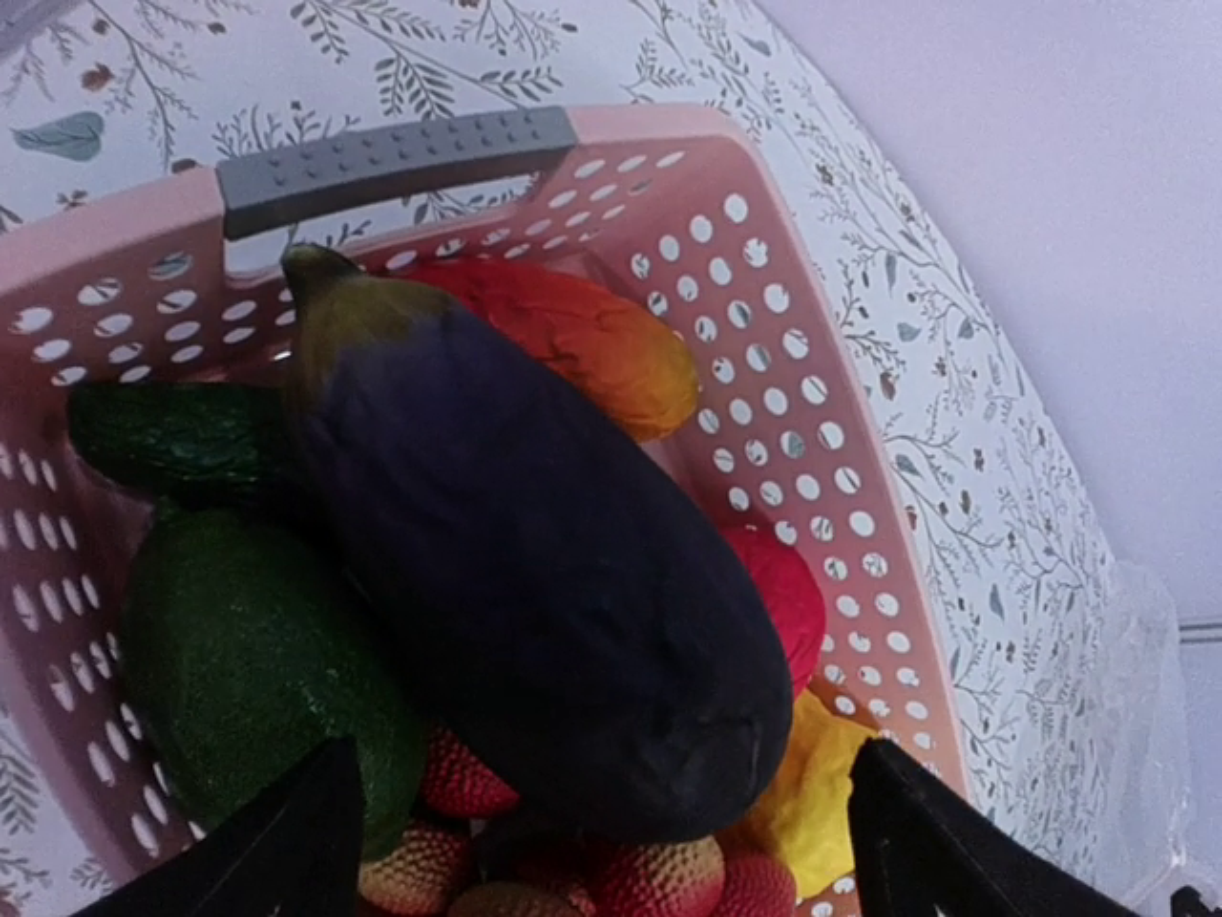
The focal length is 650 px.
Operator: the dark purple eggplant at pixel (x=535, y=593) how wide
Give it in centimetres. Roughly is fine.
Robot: Roughly 6 cm
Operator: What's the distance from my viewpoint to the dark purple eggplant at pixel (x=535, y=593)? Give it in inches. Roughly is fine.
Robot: Roughly 4 in
